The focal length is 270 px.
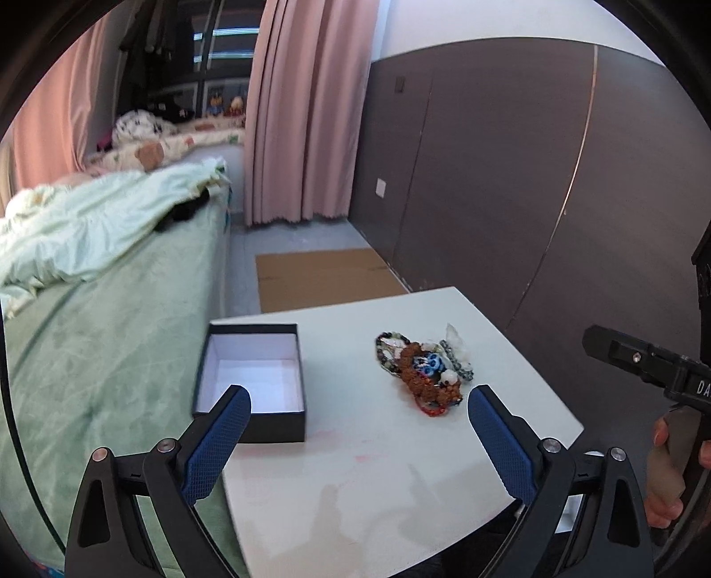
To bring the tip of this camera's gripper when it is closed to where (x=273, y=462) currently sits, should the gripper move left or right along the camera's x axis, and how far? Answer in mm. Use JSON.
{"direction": "left", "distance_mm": 81}

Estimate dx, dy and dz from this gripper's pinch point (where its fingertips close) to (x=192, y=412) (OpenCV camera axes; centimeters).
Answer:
(-14.2, 5.4, 6.2)

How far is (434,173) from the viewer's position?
3.322 ft

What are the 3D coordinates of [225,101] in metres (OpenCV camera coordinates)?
(-1.185, -1.871, 1.714)

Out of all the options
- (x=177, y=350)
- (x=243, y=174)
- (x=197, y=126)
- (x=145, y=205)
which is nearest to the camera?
(x=177, y=350)

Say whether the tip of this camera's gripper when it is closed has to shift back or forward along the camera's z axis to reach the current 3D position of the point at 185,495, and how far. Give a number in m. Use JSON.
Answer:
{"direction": "back", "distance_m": 0.080}

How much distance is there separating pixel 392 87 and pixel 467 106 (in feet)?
2.063

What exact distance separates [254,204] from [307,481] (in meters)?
1.651

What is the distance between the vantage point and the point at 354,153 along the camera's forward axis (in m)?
1.567

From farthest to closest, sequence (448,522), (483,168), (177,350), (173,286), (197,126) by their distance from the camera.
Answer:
(197,126), (483,168), (173,286), (177,350), (448,522)

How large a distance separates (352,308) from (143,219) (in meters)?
0.603

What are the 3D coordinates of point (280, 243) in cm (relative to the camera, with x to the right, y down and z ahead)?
(-45.5, -38.3, 153.4)

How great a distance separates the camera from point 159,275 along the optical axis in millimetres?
430

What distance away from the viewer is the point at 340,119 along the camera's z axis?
1369 millimetres

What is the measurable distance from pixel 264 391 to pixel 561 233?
76.9cm

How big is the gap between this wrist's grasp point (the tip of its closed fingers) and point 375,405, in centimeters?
18.9

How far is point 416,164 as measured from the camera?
1106 mm

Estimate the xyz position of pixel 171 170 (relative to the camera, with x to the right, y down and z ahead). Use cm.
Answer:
(-60.4, -44.9, 65.0)

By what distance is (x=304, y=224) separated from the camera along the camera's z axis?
180.9cm

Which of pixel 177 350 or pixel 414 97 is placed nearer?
pixel 177 350

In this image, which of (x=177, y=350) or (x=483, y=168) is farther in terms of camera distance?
(x=483, y=168)

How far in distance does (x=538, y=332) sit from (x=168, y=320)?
2.919 ft

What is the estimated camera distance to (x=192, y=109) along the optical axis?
5.326ft

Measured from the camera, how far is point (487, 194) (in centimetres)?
78.9

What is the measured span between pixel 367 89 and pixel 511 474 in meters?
1.946

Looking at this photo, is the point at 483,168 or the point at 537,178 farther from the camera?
the point at 483,168

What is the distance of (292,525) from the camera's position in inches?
7.08
